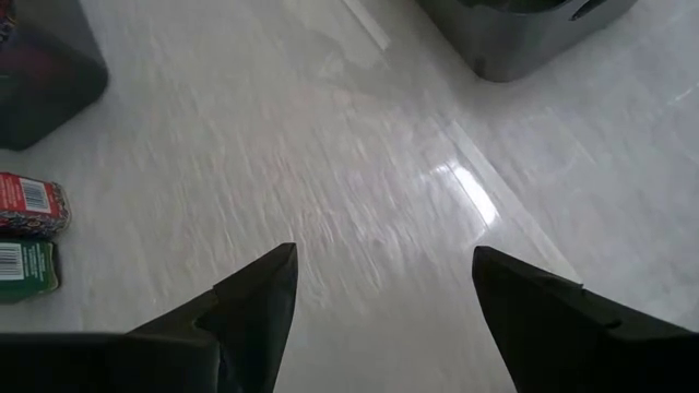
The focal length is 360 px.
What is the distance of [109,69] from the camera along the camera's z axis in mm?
354

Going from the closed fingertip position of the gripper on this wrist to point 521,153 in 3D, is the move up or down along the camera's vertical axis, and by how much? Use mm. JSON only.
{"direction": "up", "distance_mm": 49}

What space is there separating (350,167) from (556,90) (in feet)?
0.51

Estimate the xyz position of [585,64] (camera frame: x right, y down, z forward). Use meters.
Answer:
(0.161, -0.093, 0.244)

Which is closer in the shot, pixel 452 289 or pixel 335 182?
pixel 452 289

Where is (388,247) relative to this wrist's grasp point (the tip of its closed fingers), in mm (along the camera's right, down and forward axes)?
(13, 16, 138)

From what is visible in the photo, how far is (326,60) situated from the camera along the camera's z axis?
295 millimetres

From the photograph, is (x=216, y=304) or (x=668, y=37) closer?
(x=216, y=304)

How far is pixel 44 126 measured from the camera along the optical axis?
331mm

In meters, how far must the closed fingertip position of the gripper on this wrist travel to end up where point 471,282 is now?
0.14

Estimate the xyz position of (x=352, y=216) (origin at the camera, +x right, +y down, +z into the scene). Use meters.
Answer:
(-0.002, 0.014, 0.259)

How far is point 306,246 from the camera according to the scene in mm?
262

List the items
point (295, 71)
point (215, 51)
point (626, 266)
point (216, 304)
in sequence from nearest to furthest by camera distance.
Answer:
1. point (216, 304)
2. point (626, 266)
3. point (295, 71)
4. point (215, 51)

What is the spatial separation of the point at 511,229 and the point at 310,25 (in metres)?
0.23

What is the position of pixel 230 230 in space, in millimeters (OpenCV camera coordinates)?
(-98, 26, 280)

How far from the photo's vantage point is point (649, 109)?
228mm

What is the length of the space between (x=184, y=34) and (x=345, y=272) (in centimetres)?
28.0

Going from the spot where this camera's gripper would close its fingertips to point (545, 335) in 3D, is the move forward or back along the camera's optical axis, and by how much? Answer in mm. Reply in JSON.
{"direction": "back", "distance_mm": 36}

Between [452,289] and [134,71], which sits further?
[134,71]

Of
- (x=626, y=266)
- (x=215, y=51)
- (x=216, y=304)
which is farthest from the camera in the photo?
(x=215, y=51)

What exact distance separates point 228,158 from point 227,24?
136 mm

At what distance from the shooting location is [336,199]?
26.5 cm

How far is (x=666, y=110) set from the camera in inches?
8.87

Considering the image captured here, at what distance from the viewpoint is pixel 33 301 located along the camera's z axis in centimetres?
31.0

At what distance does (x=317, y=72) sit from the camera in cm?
29.5

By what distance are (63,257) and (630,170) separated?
1.477 ft

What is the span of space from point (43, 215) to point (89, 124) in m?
0.10
